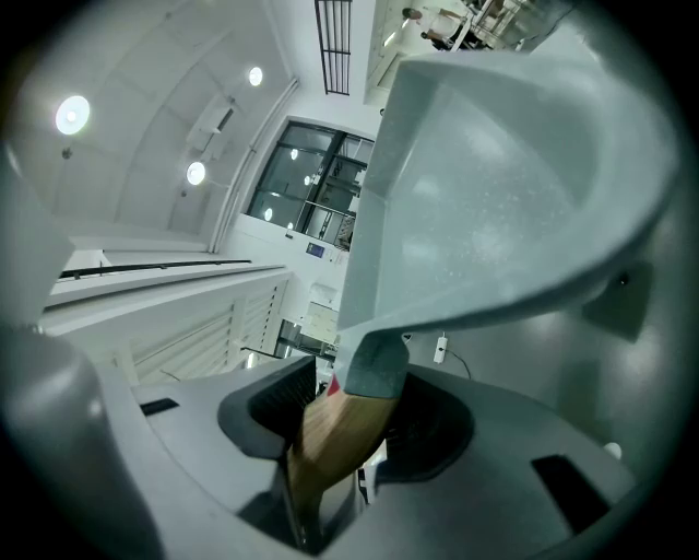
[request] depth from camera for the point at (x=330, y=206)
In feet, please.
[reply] 14.0 ft
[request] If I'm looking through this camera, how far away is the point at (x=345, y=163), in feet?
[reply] 13.5 ft
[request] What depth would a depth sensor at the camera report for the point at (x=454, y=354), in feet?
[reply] 3.9 ft
